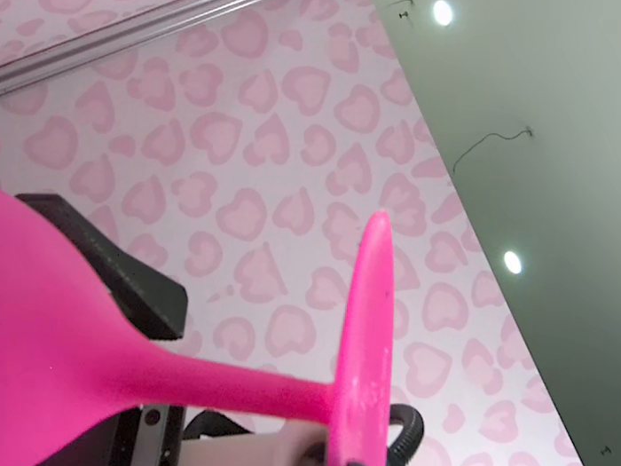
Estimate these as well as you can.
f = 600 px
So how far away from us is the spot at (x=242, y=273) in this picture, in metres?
0.869 m

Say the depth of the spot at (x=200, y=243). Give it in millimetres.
865 mm

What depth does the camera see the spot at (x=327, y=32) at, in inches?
35.6 in

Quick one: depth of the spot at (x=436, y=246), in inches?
35.6 in

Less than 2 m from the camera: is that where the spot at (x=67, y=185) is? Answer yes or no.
yes

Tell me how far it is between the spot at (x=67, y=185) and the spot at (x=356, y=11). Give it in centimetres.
49.5 cm

